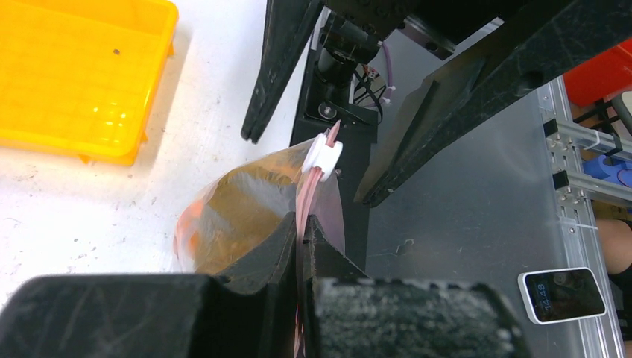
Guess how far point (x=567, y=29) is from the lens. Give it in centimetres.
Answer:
9.3
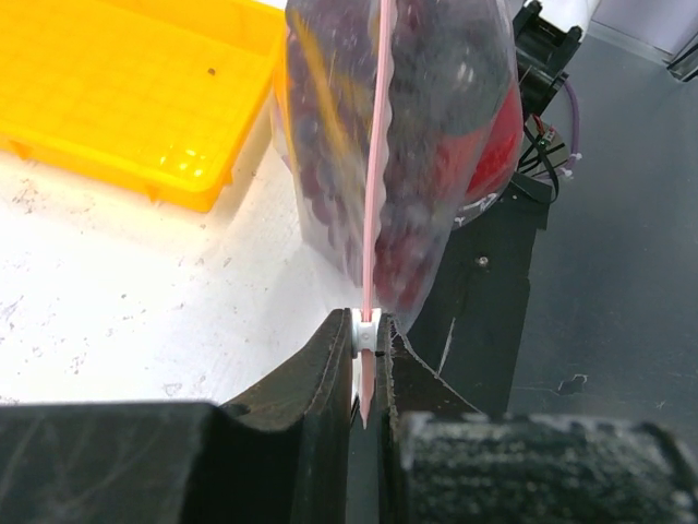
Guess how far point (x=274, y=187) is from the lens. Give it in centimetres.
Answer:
49.4
